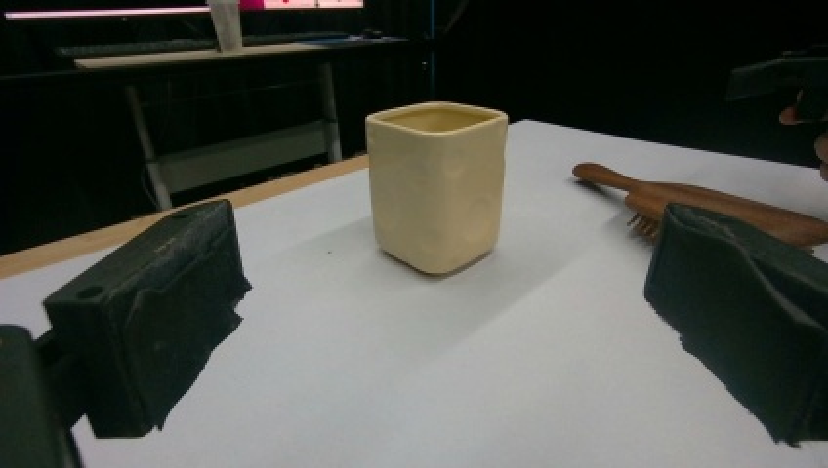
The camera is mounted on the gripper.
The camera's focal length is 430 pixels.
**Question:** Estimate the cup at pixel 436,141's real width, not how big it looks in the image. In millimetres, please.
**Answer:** Maybe 99 millimetres.

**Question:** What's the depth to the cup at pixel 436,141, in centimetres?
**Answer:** I'd say 26.2 centimetres.

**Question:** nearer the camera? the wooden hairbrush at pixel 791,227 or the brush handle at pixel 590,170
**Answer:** That's the wooden hairbrush.

